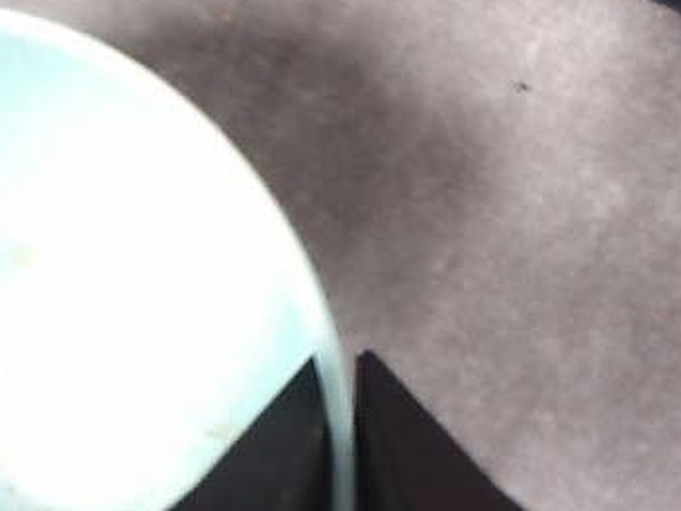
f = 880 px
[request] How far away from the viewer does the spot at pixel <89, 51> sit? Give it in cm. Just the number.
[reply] 11.1
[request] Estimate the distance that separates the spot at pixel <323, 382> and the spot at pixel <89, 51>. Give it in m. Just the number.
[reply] 0.051
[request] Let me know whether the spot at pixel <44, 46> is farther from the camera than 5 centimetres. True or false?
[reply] true
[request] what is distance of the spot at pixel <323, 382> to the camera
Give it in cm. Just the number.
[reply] 10.5
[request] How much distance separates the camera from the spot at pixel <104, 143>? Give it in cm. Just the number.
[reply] 14.6
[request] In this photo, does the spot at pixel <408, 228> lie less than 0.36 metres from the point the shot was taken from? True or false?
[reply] true
